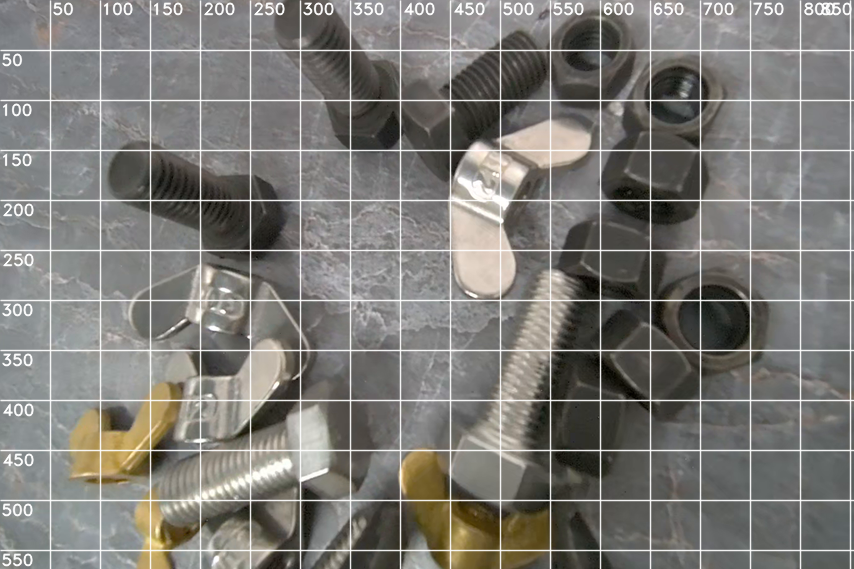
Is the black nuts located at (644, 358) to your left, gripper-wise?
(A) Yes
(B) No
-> B
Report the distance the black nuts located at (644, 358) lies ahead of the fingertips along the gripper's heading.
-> 0.8 cm
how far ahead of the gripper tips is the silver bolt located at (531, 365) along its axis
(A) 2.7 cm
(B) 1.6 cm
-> B
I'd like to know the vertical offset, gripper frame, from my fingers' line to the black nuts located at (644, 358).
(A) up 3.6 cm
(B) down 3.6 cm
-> A
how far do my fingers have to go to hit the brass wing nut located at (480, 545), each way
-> right 0.3 cm, down 0.3 cm, back 0.3 cm
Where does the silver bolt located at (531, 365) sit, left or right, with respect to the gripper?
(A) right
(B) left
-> A
